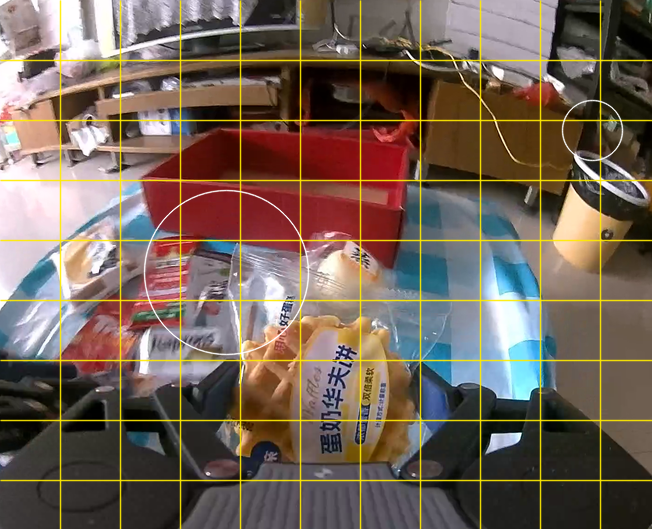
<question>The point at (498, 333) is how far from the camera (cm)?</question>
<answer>28.0</answer>
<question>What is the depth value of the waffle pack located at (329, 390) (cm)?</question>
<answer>11.5</answer>
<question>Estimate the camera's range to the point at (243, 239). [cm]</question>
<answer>35.1</answer>
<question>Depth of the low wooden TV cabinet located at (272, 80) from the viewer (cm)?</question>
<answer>83.0</answer>
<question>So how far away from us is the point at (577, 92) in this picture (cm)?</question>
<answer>74.2</answer>
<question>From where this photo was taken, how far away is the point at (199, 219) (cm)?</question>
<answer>34.9</answer>
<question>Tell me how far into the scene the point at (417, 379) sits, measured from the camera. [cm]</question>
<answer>11.9</answer>
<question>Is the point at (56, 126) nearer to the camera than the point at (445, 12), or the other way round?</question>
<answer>point at (445, 12)</answer>
